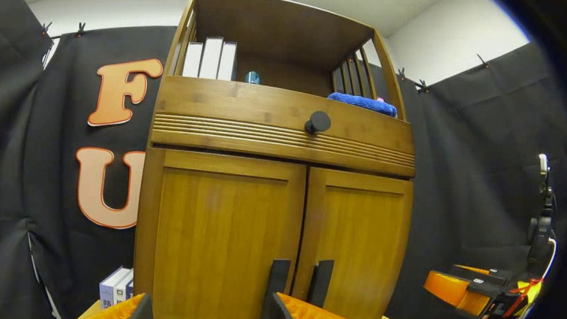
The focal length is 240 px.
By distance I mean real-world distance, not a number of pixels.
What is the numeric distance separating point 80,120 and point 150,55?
1.351 ft

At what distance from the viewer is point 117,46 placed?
741mm

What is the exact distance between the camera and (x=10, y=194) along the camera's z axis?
0.396m

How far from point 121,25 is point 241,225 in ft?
3.800

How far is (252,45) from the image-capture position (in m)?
0.811

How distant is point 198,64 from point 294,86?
1.548ft

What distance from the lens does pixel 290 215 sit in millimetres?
406

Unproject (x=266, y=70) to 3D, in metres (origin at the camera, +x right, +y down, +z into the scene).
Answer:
(-0.047, -0.388, 0.871)

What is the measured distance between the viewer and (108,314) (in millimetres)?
75

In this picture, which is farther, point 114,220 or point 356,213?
point 114,220

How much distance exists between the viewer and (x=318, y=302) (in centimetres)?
36.3

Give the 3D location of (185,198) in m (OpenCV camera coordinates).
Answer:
(-0.154, 0.071, 0.350)

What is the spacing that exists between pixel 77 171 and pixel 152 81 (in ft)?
1.577

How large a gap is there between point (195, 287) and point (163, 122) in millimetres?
329

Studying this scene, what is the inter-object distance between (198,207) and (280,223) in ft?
0.472

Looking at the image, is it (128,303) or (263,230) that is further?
(263,230)

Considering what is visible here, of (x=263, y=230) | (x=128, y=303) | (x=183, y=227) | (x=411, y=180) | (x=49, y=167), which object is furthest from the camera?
(x=49, y=167)

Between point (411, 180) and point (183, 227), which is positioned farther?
point (411, 180)

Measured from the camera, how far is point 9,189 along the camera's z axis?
39.4 centimetres

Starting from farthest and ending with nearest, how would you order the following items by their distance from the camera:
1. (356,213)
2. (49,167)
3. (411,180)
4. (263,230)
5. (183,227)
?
(49,167)
(411,180)
(356,213)
(263,230)
(183,227)

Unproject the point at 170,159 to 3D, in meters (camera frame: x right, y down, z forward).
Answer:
(-0.178, -0.002, 0.350)

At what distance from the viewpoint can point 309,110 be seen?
0.454 meters

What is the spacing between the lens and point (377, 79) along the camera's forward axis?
3.599 feet
